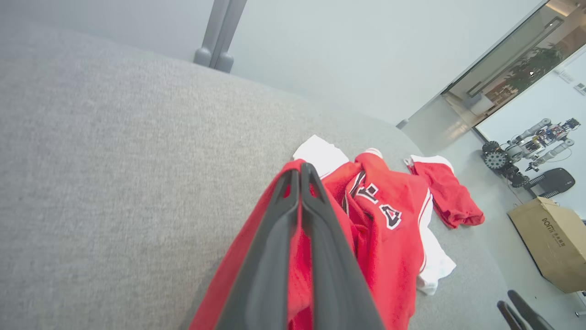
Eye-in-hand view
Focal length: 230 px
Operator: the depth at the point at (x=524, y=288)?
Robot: 126.3 centimetres.
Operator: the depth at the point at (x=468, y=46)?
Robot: 86.3 centimetres.
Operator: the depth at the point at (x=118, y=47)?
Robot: 26.7 centimetres.
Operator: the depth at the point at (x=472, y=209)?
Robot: 43.3 centimetres.
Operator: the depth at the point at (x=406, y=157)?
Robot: 50.3 centimetres.
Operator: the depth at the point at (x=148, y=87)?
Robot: 24.5 centimetres.
